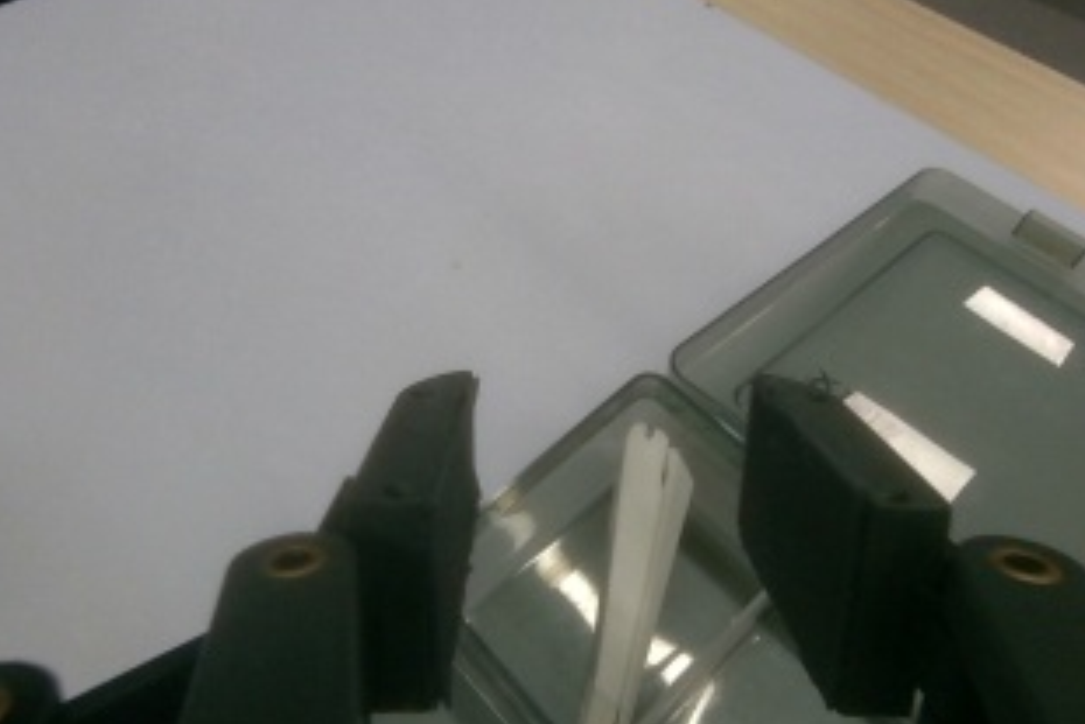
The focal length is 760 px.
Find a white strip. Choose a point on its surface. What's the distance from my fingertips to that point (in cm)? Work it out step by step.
Where the fingertips would meet: pixel (601, 425), depth ≈ 11.2 cm
White strip: pixel (638, 575), depth ≈ 16.5 cm
Forward = object depth - fingertip depth = 16.5 - 11.2 = 5.3 cm
Right of the fingertips ≈ 1.2 cm
Down from the fingertips ≈ 3.6 cm
Distance = √(forward² + right² + down²) = √(5.3² + 1.2² + 3.6²) = 6.5 cm
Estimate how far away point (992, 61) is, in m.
0.324
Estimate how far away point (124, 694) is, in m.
0.063
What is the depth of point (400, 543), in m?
0.075
